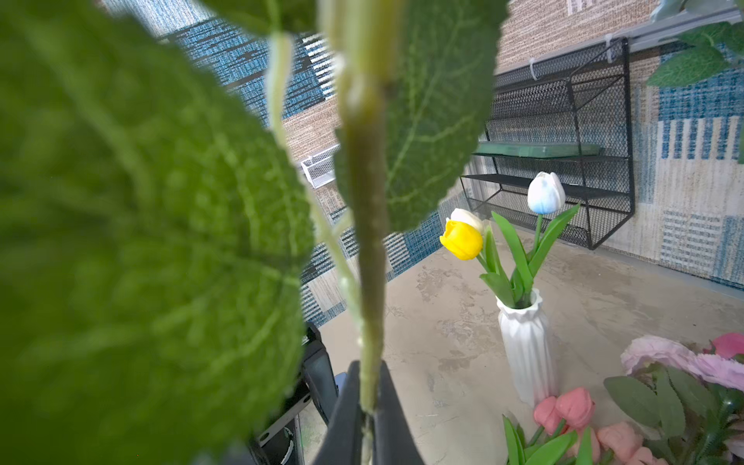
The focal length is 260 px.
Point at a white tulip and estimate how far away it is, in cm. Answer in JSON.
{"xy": [546, 196], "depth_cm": 28.9}
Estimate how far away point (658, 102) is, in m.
0.42
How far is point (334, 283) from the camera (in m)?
0.81
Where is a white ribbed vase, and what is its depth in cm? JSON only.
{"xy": [525, 328], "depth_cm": 33.0}
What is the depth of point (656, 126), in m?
0.44
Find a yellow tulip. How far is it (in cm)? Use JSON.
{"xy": [461, 239], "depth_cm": 26.8}
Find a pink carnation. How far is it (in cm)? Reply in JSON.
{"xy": [649, 349], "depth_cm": 34.7}
